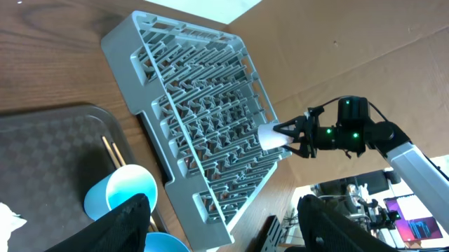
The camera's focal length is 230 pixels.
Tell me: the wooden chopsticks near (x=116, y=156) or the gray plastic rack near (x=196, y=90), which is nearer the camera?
The wooden chopsticks.
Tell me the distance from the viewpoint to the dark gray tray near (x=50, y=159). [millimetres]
311 millimeters.
